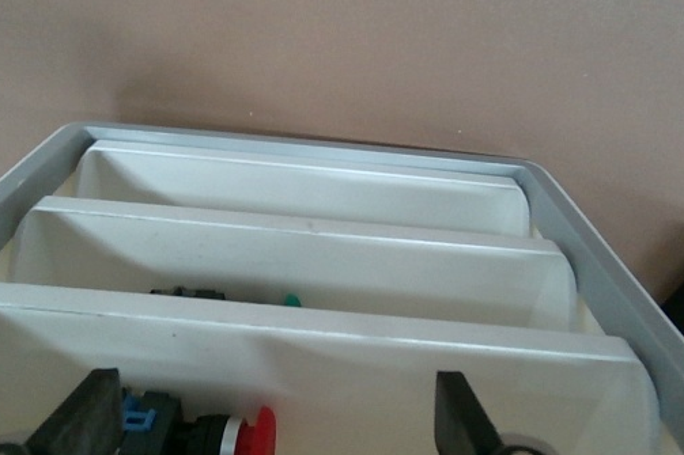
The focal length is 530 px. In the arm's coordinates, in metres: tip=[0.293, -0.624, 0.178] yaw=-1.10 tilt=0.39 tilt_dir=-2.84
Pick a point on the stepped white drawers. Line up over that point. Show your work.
Stepped white drawers: at (282, 345)
Spot straight below the gripper: (279, 400)
Offset right in the image ≈ -0.003 m
Offset up in the image ≈ -0.002 m
Image right, in the arm's axes = (cos(yaw), sin(yaw)) = (cos(-1.10), sin(-1.10)) = (0.454, -0.891)
Image up, in the arm's axes = (-sin(yaw), cos(yaw)) = (0.891, 0.454)
Move = offset right × image right + offset up × image up = -0.003 × (0.454, -0.891) + (-0.002) × (0.891, 0.454) = (-0.003, 0.002) m
New position = tip + move = (0.293, -0.624) + (-0.003, 0.002) = (0.290, -0.622) m
Length of the move = √((-0.003)² + 0.002²) = 0.004 m
Lined up already (within 0.02 m)? 0.004 < 0.02, so yes
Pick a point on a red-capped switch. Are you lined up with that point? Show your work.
Red-capped switch: at (214, 438)
Spot straight below the gripper: (279, 400)
Offset right in the image ≈ -0.029 m
Offset up in the image ≈ -0.039 m
Image right, in the arm's axes = (cos(yaw), sin(yaw)) = (cos(-1.10), sin(-1.10)) = (0.454, -0.891)
Image up, in the arm's axes = (-sin(yaw), cos(yaw)) = (0.891, 0.454)
Move = offset right × image right + offset up × image up = -0.029 × (0.454, -0.891) + (-0.039) × (0.891, 0.454) = (-0.048, 0.008) m
New position = tip + move = (0.293, -0.624) + (-0.048, 0.008) = (0.245, -0.616) m
Length of the move = √((-0.048)² + 0.008²) = 0.049 m
Lined up (within 0.02 m)? 0.049 ≥ 0.02, so no
